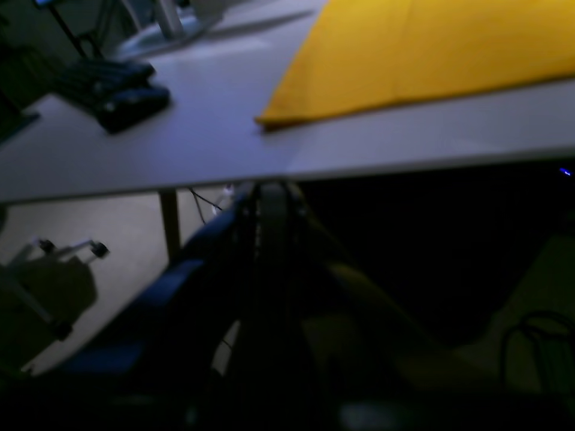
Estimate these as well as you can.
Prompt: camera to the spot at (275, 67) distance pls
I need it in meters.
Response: Depth: 0.492 meters.

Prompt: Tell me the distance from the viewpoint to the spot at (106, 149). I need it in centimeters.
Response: Maybe 46.3 centimeters.

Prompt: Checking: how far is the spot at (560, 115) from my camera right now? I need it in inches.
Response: It's about 9.2 inches away.

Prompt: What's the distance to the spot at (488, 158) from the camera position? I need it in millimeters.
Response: It's 220 millimeters away.

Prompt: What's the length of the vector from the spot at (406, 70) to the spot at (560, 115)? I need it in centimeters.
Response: Looks like 14.6 centimeters.

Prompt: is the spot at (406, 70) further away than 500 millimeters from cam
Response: No.

